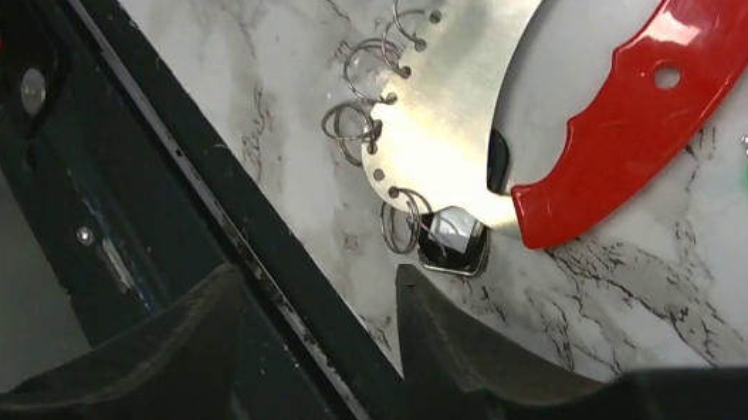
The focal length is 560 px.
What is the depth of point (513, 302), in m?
0.177
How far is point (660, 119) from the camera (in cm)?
14.5
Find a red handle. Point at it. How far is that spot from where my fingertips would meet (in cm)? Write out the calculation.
Where the fingertips would meet: at (317, 278), depth ≈ 14.9 cm
Red handle: at (707, 30), depth ≈ 13.8 cm
Ahead = object depth - fingertip depth = 13.8 - 14.9 = -1.1 cm
Right of the fingertips ≈ 9.8 cm
Down from the fingertips ≈ -6.3 cm
Total distance = √(ahead² + right² + down²) = √((-1.1)² + 9.8² + (-6.3)²) = 11.7 cm
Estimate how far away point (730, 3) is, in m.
0.136
